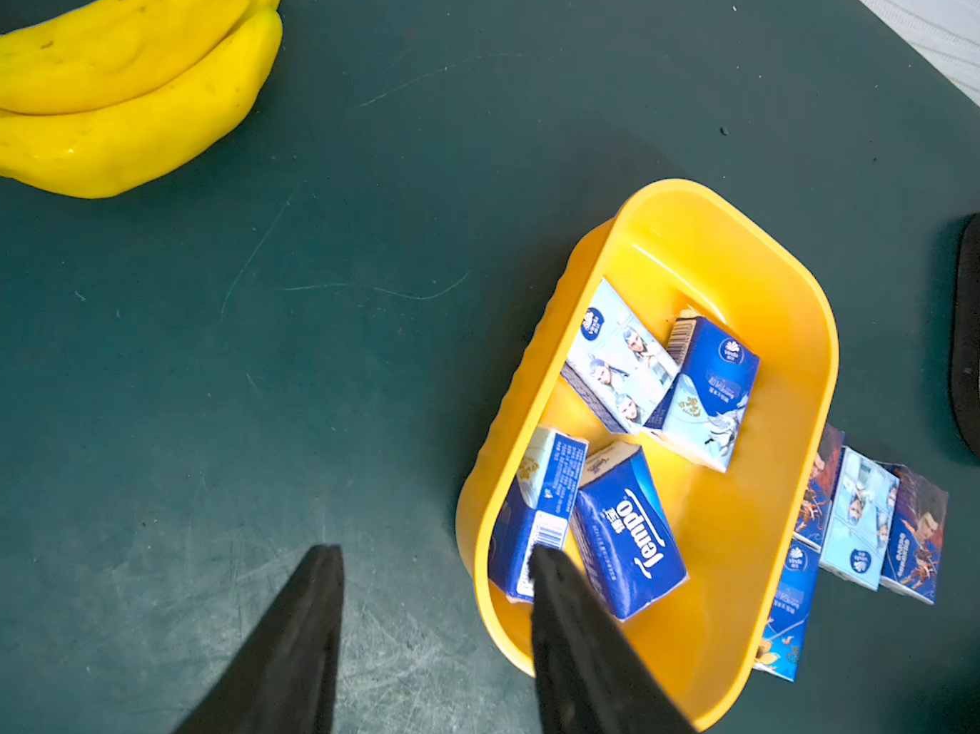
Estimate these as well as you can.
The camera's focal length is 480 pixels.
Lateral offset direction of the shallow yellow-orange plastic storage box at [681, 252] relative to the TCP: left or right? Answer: right
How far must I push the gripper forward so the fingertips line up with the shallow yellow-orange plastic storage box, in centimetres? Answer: 22.9 cm
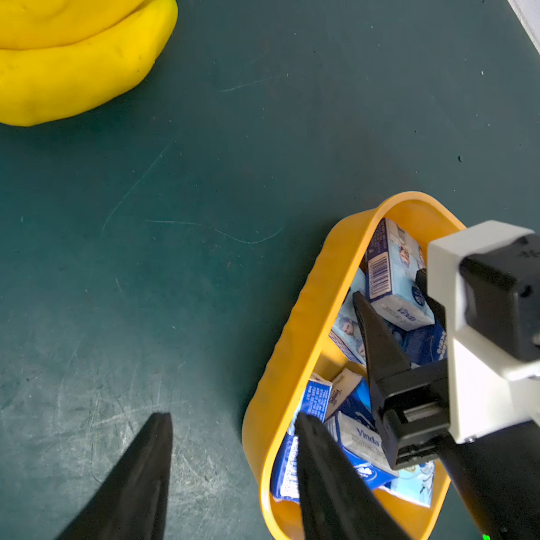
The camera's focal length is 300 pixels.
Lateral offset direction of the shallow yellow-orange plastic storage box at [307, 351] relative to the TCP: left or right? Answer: right
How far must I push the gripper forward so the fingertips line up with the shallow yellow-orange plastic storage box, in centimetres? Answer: 8.6 cm
